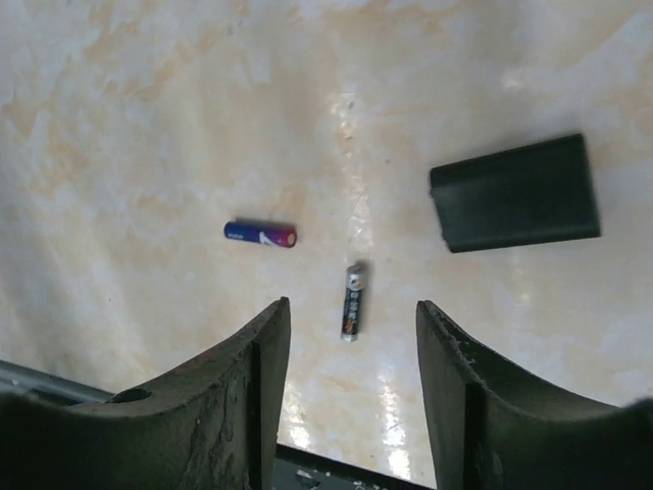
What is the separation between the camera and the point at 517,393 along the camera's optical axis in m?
0.072

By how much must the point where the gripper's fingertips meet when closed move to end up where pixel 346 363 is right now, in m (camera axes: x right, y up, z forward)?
(0.003, -0.048, 0.108)

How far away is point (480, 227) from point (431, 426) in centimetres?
9.3

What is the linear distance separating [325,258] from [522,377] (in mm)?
160

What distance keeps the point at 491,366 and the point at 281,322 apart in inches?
2.41

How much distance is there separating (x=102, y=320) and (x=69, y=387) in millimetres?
133

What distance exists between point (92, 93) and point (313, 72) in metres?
0.162

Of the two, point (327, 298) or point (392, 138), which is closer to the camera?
point (392, 138)

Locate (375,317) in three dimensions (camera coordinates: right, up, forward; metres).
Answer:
(0.027, -0.039, 0.234)

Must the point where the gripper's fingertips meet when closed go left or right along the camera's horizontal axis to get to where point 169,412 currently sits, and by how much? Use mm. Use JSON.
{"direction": "left", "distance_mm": 30}

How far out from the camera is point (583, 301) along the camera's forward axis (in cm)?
17.6

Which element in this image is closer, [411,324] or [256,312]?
[411,324]

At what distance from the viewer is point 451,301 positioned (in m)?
0.208

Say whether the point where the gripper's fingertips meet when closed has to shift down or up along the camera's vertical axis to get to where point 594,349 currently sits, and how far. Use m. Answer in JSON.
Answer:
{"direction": "down", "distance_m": 0.024}

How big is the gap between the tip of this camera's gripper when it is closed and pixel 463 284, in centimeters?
7.6

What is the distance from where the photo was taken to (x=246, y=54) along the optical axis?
218mm

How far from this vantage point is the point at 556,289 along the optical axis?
180 millimetres

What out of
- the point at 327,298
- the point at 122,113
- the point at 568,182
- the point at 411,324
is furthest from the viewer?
the point at 122,113

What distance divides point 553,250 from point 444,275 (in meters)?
0.050

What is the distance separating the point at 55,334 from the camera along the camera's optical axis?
0.429 metres

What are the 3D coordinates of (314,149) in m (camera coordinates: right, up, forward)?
(-0.005, 0.046, 0.217)

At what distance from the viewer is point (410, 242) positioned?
208 mm

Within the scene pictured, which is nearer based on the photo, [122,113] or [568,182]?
[568,182]

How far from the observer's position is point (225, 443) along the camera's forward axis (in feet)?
0.253

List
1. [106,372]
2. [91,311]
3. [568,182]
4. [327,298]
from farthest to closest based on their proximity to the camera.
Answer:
[106,372]
[91,311]
[327,298]
[568,182]

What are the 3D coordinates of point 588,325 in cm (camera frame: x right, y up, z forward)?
(11.2, -3.4, 17.8)

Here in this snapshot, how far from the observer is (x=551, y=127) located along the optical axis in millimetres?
160
